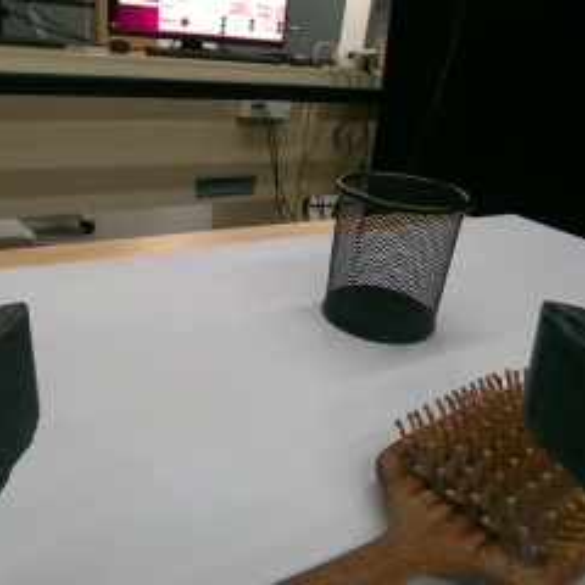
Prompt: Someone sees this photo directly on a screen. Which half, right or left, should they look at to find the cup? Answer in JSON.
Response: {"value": "right"}

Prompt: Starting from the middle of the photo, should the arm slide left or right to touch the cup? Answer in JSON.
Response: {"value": "right"}

